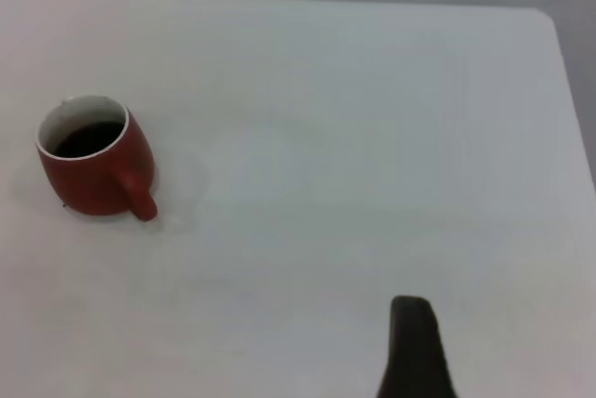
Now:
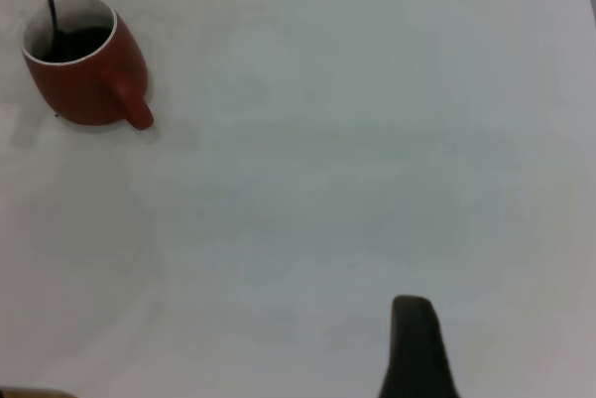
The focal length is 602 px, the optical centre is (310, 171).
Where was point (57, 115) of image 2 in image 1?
[64, 206]
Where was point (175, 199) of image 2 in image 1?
[177, 289]
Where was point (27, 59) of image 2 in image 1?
[41, 153]
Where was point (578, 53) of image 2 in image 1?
[565, 146]
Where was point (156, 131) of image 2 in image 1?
[160, 221]
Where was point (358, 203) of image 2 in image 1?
[357, 292]
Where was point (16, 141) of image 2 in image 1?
[24, 231]
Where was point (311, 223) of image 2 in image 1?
[311, 312]
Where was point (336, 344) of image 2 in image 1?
out of view
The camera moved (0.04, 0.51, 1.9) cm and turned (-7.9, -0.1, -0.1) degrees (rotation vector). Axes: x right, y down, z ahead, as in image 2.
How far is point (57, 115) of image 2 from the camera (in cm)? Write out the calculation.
Same point in image 1: (64, 206)
Lens distortion: small
Without the rotation = (64, 206) rotated by (7.9, 0.1, 0.1) degrees = (65, 122)
Disparity in x = 65 - 57 = 8 px, too small to triangulate
Estimated depth ≈ 55.8 cm
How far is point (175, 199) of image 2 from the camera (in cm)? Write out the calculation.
Same point in image 1: (177, 289)
Lens distortion: small
Without the rotation = (177, 289) rotated by (7.9, 0.1, 0.1) degrees = (180, 204)
Disparity in x = 180 - 175 = 5 px, too small to triangulate
Estimated depth ≈ 51.9 cm
